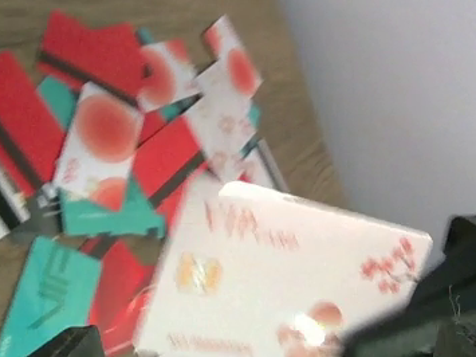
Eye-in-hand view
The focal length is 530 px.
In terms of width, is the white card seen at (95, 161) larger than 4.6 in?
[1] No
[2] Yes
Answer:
[1]
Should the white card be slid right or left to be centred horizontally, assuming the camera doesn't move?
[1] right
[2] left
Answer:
[1]
